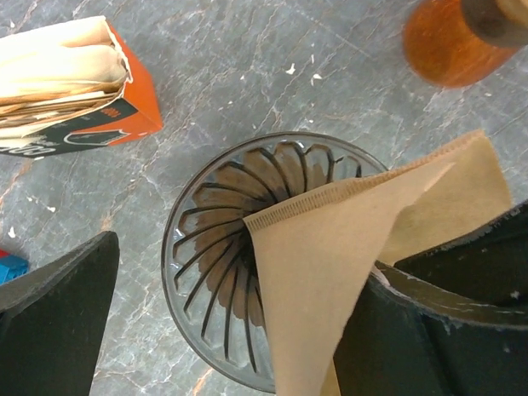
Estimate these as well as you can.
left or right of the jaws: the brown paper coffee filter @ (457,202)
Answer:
right
